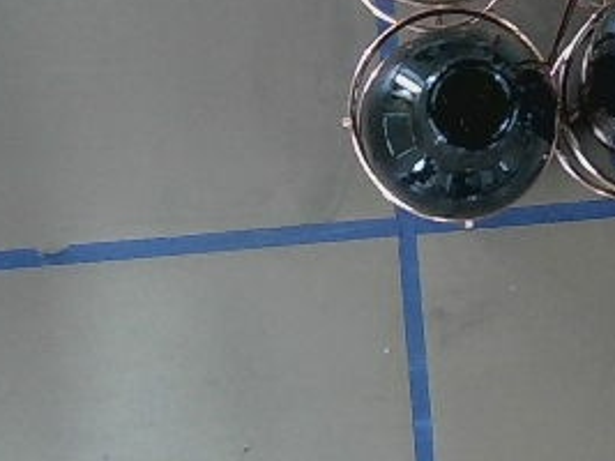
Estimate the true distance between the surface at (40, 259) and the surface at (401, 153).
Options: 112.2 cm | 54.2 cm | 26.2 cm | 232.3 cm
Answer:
26.2 cm
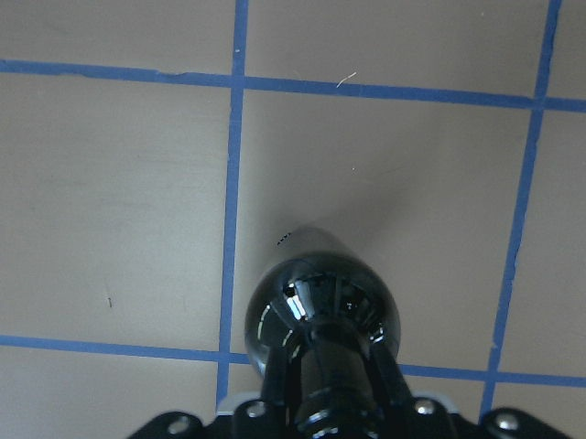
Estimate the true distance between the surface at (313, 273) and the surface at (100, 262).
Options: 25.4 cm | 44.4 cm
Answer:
25.4 cm
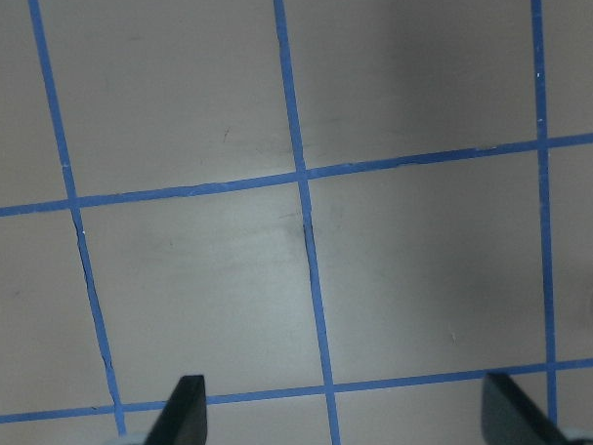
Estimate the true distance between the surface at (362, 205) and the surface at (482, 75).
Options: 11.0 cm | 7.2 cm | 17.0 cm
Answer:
17.0 cm
